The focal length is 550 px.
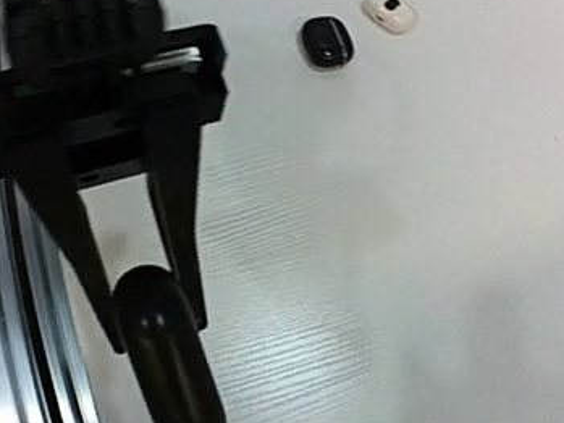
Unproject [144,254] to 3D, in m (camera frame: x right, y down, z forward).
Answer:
(-0.106, 0.034, 0.419)

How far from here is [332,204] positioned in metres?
0.46

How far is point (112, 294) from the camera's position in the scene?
182 millimetres

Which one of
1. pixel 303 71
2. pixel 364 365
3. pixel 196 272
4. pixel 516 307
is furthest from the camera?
pixel 303 71

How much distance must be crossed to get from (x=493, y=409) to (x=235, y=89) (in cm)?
35.9

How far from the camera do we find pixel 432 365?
429 mm

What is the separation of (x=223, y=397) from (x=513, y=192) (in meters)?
0.33

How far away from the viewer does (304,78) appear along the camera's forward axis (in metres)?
0.50

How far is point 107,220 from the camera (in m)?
0.42

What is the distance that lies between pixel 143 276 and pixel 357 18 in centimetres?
44.2

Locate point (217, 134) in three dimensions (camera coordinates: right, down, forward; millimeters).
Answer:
(-55, -65, 463)

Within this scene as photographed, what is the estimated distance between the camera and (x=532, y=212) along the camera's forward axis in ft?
1.63

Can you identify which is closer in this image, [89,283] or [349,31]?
[89,283]

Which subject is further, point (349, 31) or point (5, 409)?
point (349, 31)

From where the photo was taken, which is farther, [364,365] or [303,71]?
[303,71]

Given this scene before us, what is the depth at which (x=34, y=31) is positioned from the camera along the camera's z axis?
10.1 cm

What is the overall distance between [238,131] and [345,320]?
0.18m

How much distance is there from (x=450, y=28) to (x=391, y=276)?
11.36 inches

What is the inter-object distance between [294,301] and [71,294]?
0.17m

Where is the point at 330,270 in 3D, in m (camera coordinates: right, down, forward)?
(0.039, 0.047, 0.441)

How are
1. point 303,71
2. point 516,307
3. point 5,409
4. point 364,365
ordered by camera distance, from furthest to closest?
point 303,71
point 516,307
point 364,365
point 5,409

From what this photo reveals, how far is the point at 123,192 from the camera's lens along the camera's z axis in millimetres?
432

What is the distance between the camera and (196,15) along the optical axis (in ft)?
1.65
